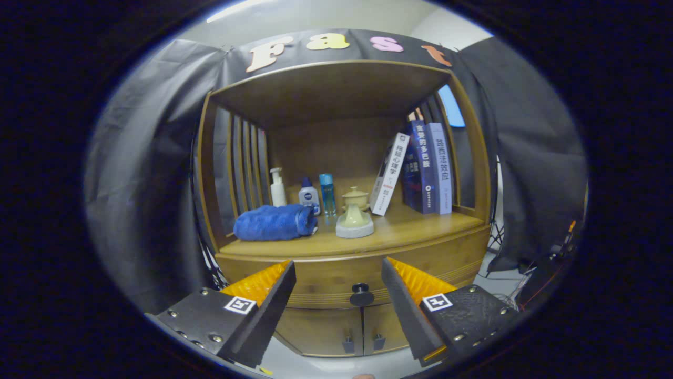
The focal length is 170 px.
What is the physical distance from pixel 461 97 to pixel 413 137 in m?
0.183

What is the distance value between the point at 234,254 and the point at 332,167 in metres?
0.439

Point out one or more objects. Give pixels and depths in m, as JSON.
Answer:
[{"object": "rolled blue towel", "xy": [273, 222], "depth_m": 0.313}, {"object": "shut drawer", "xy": [325, 277], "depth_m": 0.249}, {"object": "small blue-capped bottle", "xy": [308, 196], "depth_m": 0.518}, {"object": "cream ceramic burner", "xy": [355, 215], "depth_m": 0.322}, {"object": "white pump bottle", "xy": [276, 187], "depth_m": 0.505}]

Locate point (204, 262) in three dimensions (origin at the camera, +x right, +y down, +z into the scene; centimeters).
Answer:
(-59.7, 33.3, 52.8)

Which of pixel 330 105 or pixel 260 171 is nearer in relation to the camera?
pixel 330 105

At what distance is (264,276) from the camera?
108 millimetres

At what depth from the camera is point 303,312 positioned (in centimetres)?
25.4

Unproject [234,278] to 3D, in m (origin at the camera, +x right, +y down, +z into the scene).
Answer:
(-0.201, 0.180, 0.248)

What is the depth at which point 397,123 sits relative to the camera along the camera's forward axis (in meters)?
0.569

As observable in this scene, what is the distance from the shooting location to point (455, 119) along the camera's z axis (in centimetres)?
60.0

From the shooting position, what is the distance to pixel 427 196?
0.385m

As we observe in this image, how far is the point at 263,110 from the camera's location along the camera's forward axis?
381 millimetres

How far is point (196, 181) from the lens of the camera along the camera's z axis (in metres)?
0.540

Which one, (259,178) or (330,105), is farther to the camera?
(259,178)

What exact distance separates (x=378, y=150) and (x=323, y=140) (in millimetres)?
200

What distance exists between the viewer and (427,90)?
1.046 ft

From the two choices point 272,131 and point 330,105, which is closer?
point 330,105

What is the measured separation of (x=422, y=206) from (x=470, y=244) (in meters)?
0.175
